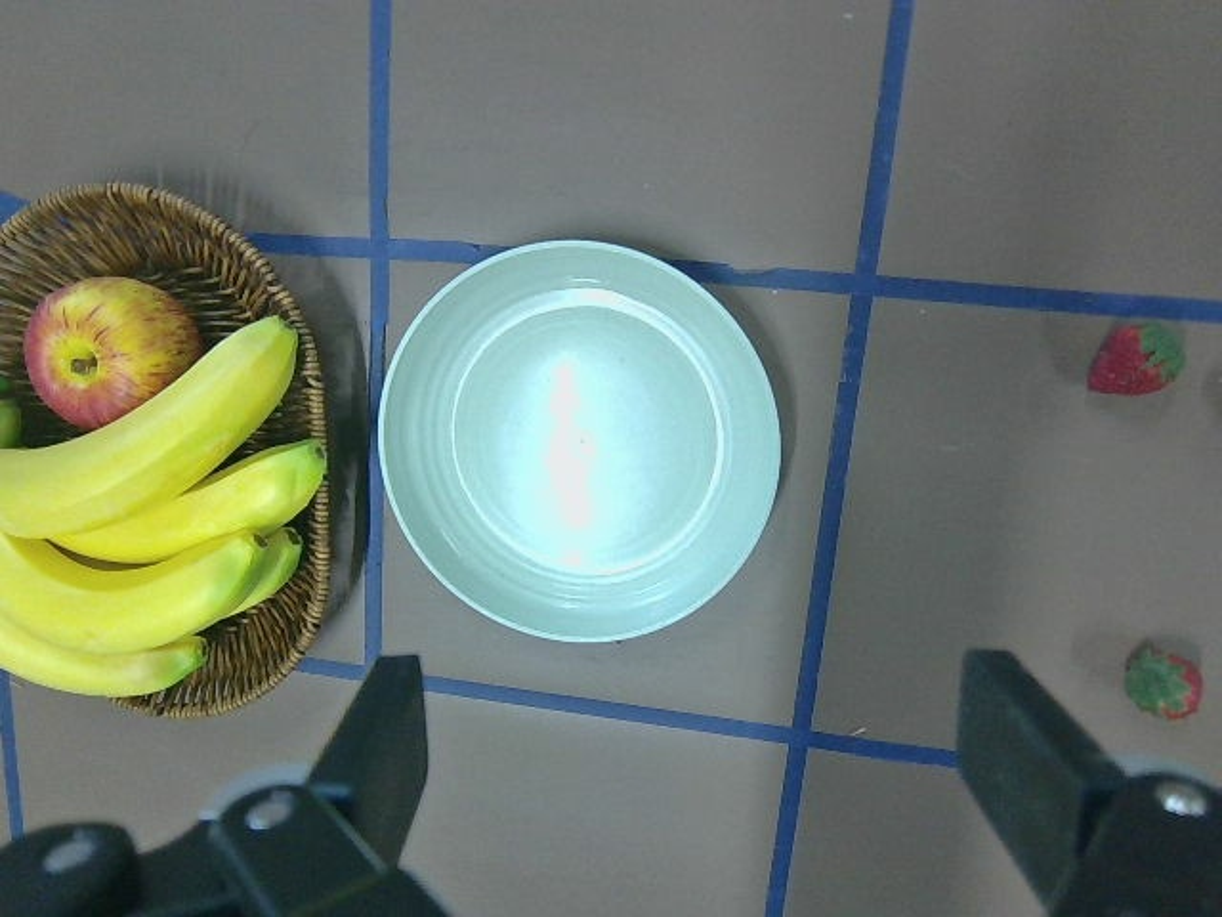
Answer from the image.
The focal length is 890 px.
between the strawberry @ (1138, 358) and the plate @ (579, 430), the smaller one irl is the strawberry.
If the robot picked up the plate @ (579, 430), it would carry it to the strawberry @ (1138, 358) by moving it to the right in the frame.
